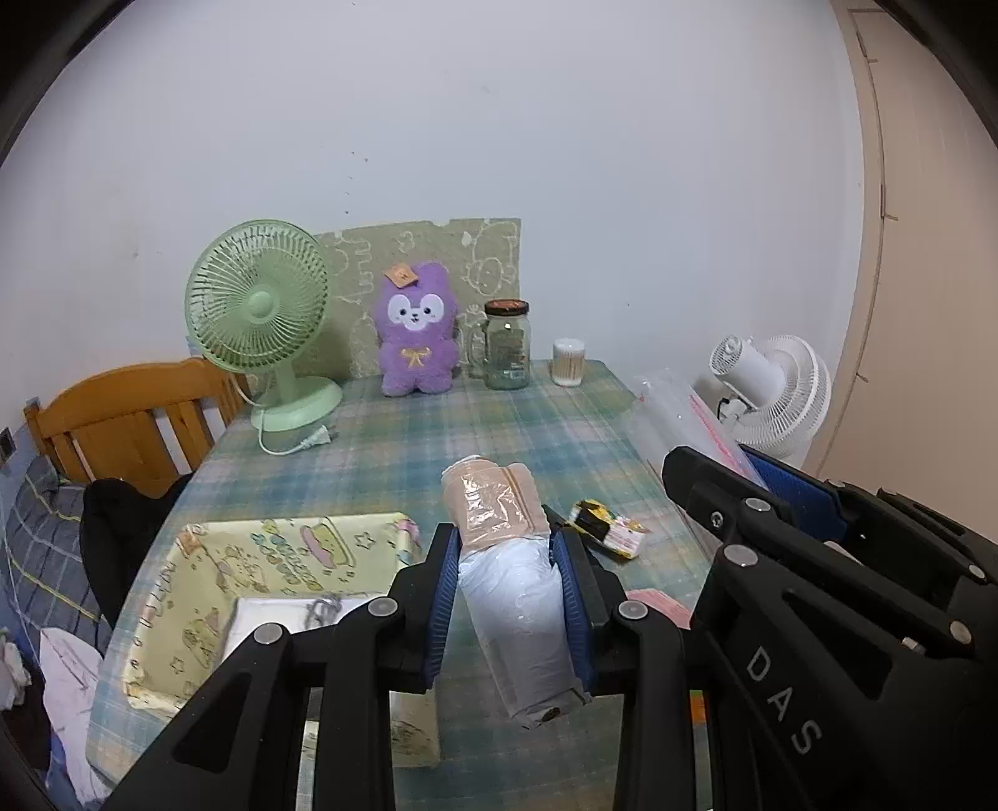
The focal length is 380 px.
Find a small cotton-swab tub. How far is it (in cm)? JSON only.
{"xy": [568, 362], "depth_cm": 63.6}
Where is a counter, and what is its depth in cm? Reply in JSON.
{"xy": [425, 450], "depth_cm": 49.4}
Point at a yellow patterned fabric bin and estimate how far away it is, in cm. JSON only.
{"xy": [262, 562], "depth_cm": 24.7}
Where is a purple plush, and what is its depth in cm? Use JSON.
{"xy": [416, 340], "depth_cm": 58.8}
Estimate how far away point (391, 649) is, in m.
0.069
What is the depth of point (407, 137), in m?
0.489
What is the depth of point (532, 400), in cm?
60.8
